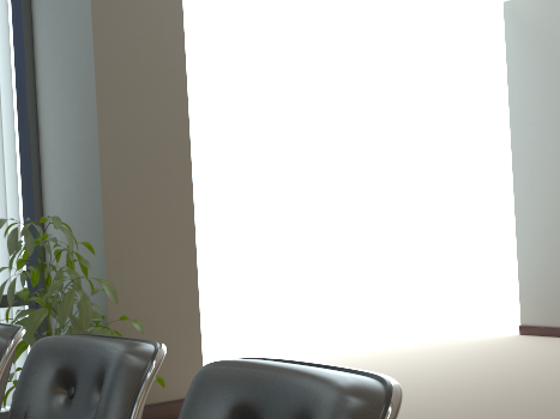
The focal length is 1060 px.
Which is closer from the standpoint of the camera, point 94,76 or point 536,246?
point 94,76

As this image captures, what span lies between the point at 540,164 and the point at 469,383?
3026 millimetres

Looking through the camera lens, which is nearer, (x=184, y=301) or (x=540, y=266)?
(x=184, y=301)

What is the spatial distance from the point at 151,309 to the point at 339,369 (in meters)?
4.39

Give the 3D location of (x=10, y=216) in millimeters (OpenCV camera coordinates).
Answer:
(-1700, 43, 6734)

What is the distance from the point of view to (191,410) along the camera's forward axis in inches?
79.3

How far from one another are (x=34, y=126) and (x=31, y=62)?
0.40 metres

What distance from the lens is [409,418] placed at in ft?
19.2

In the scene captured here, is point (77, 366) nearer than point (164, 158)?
Yes

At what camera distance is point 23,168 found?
6.80 metres

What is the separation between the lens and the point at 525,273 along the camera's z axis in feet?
31.1

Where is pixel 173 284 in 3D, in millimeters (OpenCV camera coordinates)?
(-630, 445, 6277)

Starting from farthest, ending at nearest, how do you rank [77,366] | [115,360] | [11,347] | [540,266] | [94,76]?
[540,266]
[94,76]
[11,347]
[77,366]
[115,360]

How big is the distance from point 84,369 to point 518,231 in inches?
293

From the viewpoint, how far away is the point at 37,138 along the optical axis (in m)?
6.73

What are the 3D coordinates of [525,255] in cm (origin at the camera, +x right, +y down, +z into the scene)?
(222, 42, 948)

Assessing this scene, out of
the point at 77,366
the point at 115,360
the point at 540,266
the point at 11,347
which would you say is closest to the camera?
the point at 115,360

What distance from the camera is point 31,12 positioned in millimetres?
6753

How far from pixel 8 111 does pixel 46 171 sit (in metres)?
0.46

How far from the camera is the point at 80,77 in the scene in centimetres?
620

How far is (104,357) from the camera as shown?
2501 millimetres

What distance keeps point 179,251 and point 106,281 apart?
811mm

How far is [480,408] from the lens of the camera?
6.01 m
